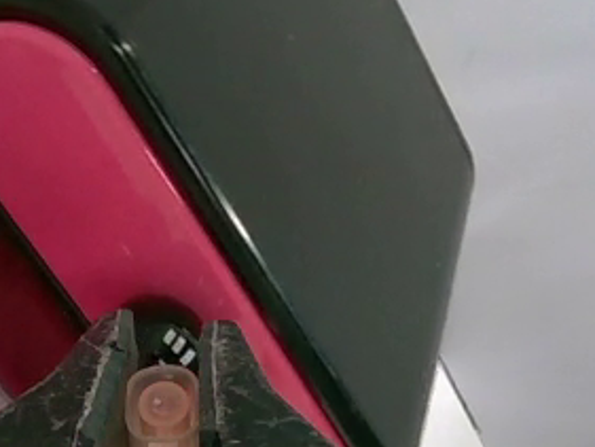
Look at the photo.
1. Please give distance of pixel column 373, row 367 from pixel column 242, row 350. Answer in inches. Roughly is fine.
5 in
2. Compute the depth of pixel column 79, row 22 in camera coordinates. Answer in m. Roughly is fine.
0.18 m
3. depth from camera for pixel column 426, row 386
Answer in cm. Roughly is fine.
27 cm
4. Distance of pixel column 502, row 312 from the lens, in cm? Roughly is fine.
73 cm
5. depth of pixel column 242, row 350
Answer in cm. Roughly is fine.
12 cm
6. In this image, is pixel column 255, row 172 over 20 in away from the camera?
no
